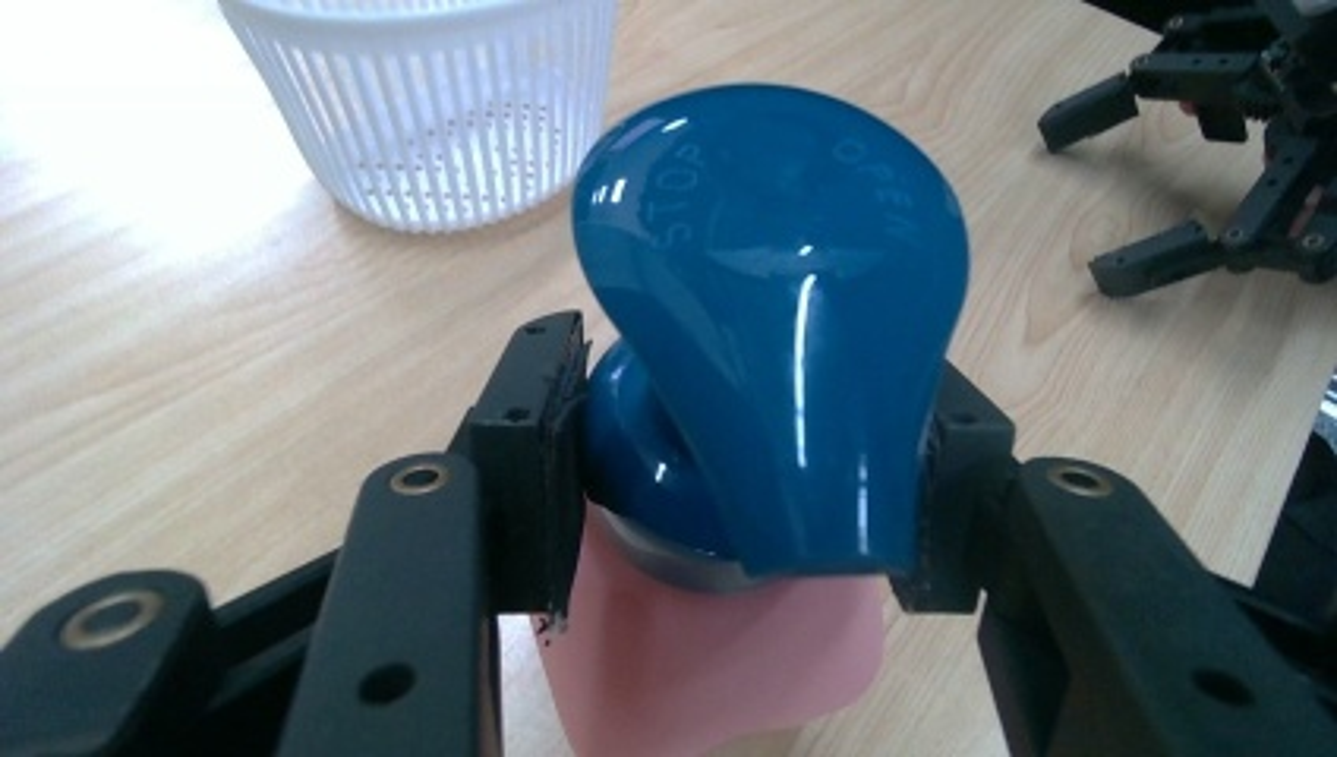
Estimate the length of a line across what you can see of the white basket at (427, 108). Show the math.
Real size ≈ 11.7 cm
Edge pixels: (285, 116), (600, 116)
Apparent size = 600 − 285 = 315 px
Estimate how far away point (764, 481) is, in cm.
7.2
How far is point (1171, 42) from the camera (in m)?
0.310
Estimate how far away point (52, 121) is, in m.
0.306
